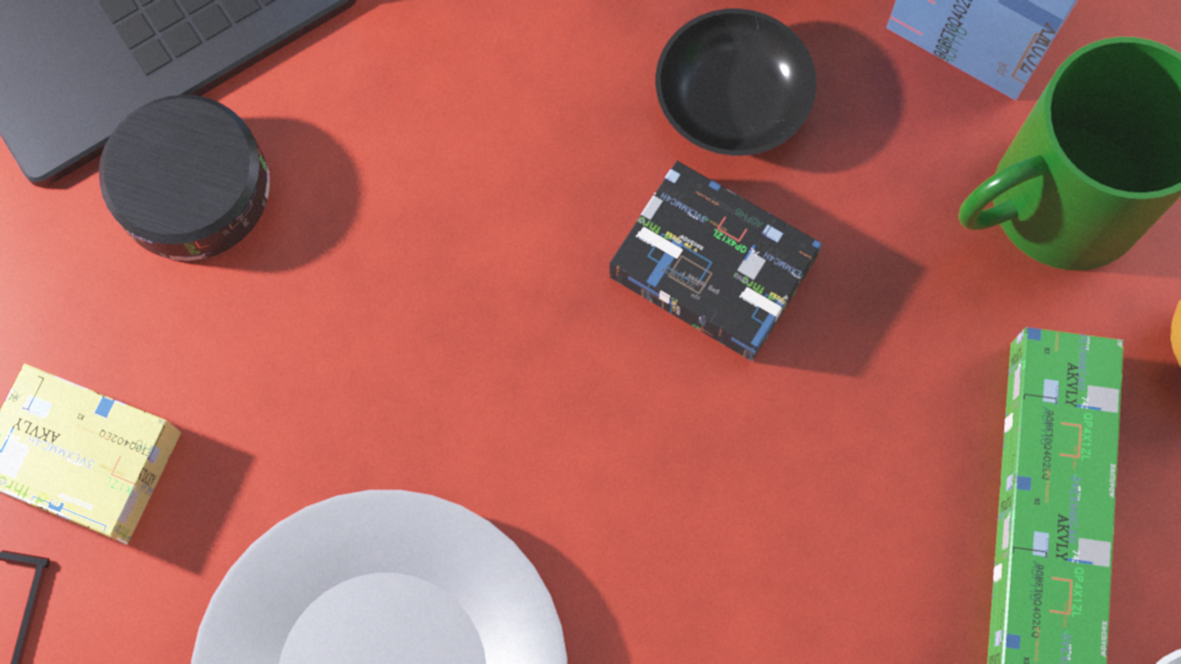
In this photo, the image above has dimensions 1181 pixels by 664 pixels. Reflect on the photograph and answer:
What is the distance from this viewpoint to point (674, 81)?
868mm

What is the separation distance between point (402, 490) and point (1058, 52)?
435 millimetres

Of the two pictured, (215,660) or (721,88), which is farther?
(721,88)

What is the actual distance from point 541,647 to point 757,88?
0.33 meters

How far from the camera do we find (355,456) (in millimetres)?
821

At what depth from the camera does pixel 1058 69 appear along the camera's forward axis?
0.76 meters

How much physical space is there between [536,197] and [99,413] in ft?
0.84

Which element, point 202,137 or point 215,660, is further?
point 202,137

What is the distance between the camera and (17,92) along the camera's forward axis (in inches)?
34.21

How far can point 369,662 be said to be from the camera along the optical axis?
0.79 m

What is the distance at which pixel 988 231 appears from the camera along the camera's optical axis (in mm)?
852

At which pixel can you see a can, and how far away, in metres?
(184, 177), 0.829 metres

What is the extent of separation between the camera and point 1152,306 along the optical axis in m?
0.84

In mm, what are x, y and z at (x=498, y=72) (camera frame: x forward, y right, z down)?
(882, -51, -145)

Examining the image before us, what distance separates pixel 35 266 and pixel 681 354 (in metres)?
0.35

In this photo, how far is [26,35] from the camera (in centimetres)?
87.9

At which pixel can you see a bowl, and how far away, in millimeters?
(735, 81), 874 millimeters

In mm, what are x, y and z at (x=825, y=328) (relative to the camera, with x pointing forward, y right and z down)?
(838, 125, -2)
